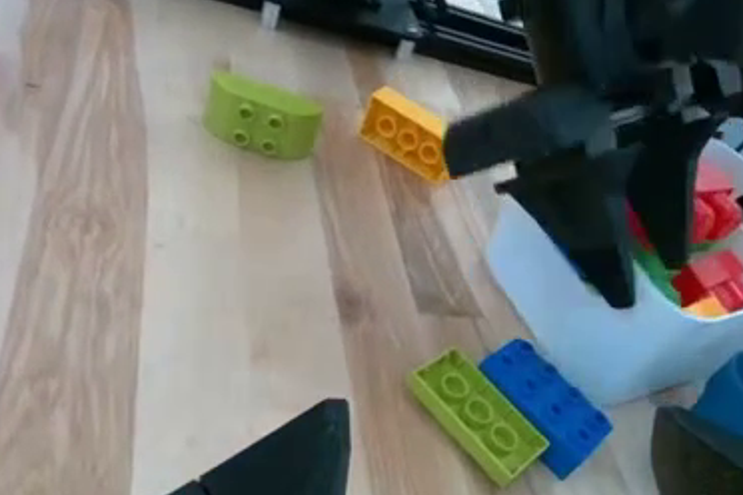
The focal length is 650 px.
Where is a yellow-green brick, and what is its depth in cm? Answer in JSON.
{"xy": [488, 426], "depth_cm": 29.6}
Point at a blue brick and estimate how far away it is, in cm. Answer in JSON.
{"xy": [550, 402], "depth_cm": 30.1}
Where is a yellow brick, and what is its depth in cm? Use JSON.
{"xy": [404, 128], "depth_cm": 41.1}
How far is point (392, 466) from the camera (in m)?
0.27
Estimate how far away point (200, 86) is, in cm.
39.1
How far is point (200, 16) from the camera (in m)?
0.44
